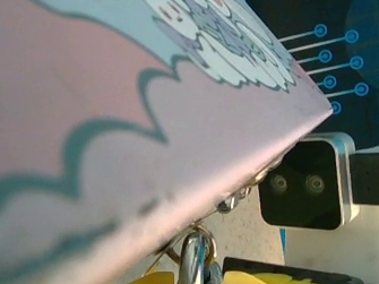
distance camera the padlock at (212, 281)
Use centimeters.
The camera is 8.6 centimeters from the padlock at (212, 281).
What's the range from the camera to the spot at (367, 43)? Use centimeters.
Looks like 59.0 centimeters.
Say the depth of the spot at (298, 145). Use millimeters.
That's 200 millimeters.
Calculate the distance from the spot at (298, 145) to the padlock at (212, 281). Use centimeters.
Close to 12.5 centimeters.
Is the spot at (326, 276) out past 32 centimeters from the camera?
Nope.
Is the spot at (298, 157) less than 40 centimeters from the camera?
Yep.
